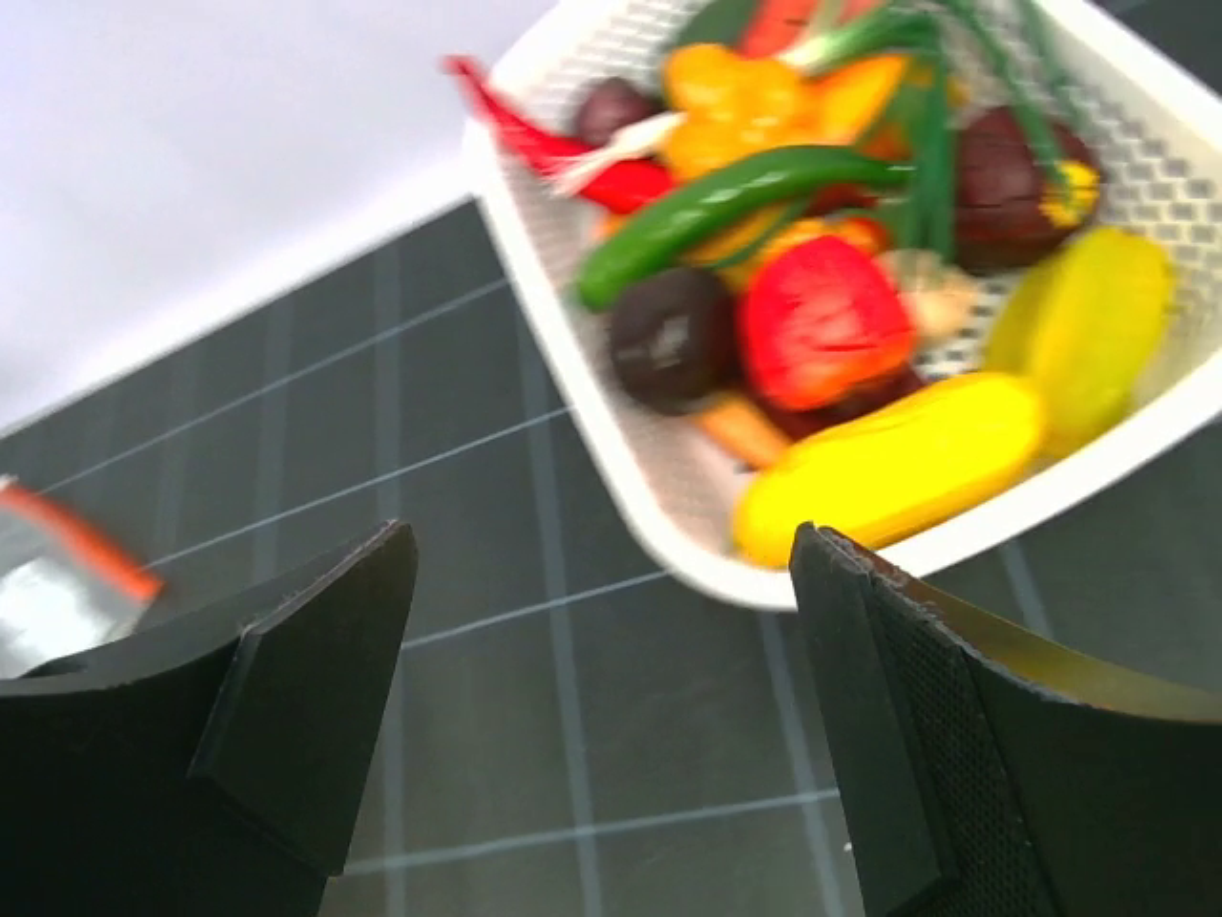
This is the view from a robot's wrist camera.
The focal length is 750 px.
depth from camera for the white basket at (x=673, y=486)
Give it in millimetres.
about 314 mm
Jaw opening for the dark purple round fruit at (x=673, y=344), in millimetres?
about 53 mm
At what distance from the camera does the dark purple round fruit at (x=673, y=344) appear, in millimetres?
about 304 mm
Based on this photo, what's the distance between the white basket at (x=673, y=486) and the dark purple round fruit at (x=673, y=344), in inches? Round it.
about 2 in
